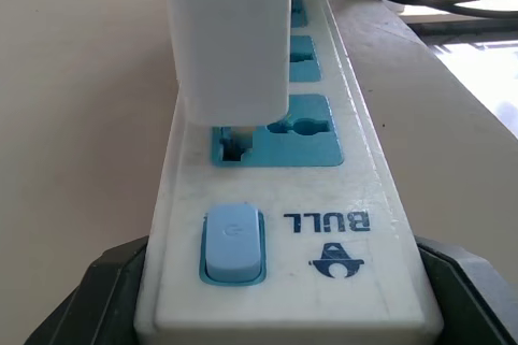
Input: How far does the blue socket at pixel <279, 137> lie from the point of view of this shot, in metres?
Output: ~0.113m
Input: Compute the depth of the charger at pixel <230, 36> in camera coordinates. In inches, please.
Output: ~3.0in
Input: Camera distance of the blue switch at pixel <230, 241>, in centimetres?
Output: ~8.5cm
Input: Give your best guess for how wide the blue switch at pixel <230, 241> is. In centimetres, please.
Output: ~1.3cm
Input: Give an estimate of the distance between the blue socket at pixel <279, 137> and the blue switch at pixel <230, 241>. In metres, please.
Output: ~0.041m
